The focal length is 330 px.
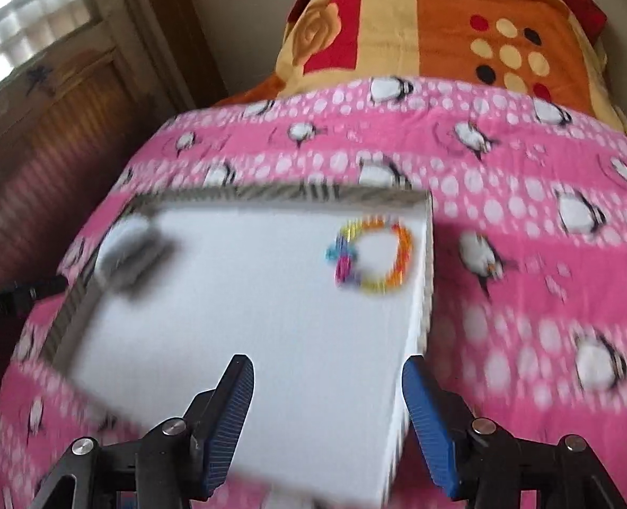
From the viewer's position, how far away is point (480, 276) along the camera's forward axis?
22.3 centimetres

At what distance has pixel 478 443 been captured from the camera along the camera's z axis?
0.06m

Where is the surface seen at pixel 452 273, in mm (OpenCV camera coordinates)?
(104, 13, 230)

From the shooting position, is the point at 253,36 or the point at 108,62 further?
the point at 253,36

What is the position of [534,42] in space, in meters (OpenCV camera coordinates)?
(0.292, -0.297, 0.295)

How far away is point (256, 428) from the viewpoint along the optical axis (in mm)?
189

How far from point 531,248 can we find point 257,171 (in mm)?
282

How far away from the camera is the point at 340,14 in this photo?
1.277 feet

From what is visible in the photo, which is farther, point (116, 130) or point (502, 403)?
point (116, 130)

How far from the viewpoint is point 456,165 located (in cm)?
28.1

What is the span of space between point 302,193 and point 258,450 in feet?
0.69

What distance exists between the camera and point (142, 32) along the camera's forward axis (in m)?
0.51

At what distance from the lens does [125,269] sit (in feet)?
0.93

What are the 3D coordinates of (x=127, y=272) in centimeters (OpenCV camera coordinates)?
(-18.1, 1.5, 28.3)

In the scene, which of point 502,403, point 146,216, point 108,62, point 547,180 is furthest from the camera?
point 108,62

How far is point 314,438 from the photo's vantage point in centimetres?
17.9

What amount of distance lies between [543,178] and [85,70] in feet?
2.35

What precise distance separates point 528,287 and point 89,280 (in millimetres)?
409

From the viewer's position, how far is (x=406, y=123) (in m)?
0.32

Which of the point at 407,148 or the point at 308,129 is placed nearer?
the point at 407,148

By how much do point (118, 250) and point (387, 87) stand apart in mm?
336

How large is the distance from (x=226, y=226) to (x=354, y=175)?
0.438 feet

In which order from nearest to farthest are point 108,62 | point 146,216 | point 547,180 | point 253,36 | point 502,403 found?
point 502,403, point 547,180, point 146,216, point 108,62, point 253,36
